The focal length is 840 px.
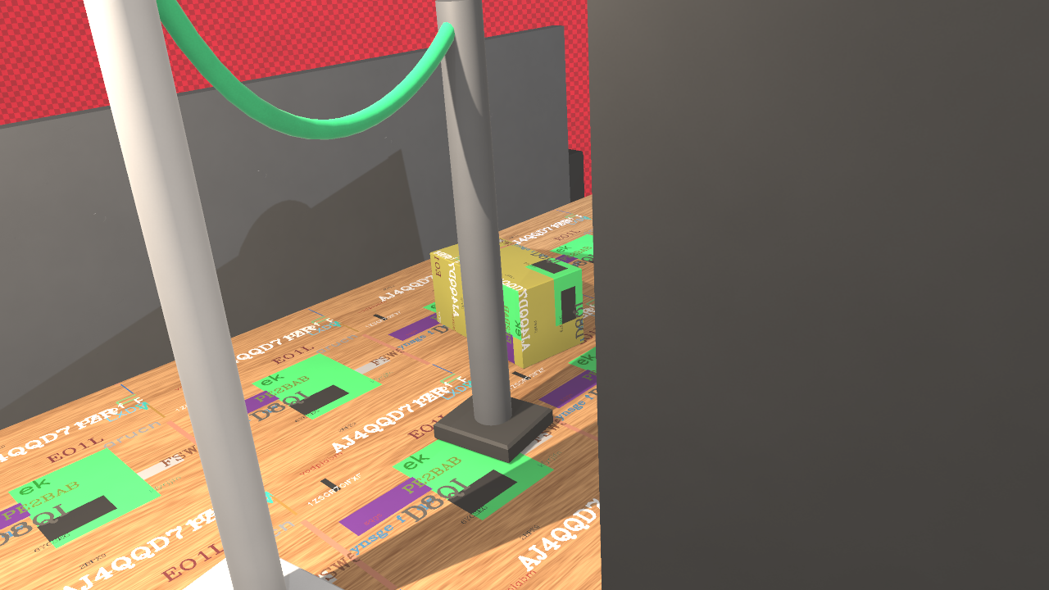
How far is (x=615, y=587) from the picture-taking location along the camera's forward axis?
1.344ft

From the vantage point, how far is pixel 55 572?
516 millimetres

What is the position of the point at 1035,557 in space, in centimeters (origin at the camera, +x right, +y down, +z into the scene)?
(19.3, 9.9, 31.6)

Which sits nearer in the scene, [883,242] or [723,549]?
[883,242]

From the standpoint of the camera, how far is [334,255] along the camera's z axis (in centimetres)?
96.0

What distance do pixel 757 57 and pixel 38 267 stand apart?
0.676m

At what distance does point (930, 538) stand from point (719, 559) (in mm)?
89

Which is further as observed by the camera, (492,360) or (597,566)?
(492,360)

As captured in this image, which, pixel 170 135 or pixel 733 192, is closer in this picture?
pixel 733 192

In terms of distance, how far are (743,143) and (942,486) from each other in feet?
0.500

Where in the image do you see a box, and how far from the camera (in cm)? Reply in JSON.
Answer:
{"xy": [528, 301], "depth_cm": 69.9}

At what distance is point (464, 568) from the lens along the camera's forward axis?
0.499 metres

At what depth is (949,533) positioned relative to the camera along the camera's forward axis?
12.85 inches

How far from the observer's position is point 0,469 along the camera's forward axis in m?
0.623

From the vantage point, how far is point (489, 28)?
3359 mm

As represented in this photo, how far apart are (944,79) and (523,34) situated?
0.883 meters

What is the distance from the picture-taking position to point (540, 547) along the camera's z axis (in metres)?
0.512

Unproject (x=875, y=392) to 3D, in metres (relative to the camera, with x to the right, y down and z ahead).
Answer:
(0.133, 0.037, 0.316)
